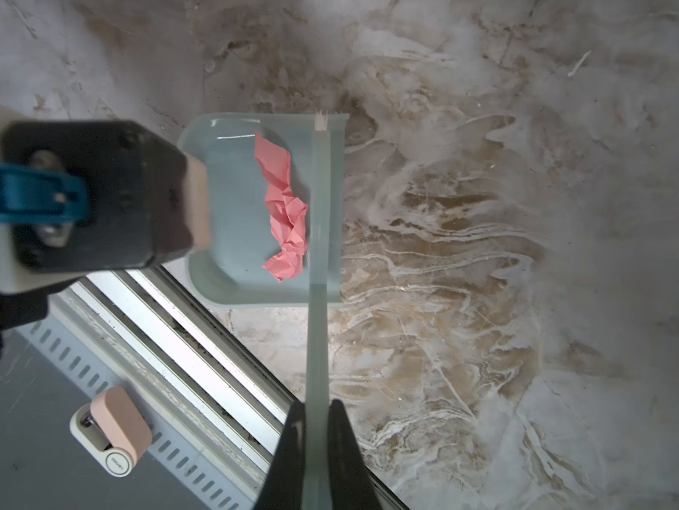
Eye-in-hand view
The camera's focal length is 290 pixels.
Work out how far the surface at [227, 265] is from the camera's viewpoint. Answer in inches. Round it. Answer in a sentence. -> Looking through the camera, the surface at [227, 265] is about 9 inches away.
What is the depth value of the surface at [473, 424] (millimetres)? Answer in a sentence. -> The distance between the lens and the surface at [473, 424] is 253 millimetres.
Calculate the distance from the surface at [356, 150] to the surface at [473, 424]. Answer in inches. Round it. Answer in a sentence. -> A straight line from the surface at [356, 150] to the surface at [473, 424] would be 9 inches long.
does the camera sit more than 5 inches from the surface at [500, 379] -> yes
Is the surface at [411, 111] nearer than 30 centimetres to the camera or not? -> yes
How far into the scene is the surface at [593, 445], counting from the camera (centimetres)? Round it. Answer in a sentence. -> The surface at [593, 445] sits 26 centimetres from the camera.
